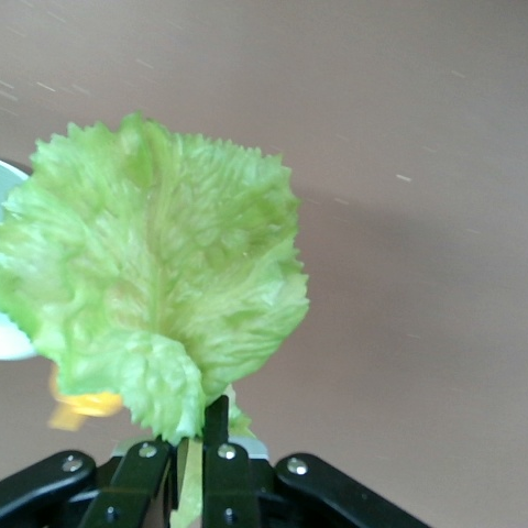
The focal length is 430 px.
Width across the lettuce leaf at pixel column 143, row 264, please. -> 10.7 cm
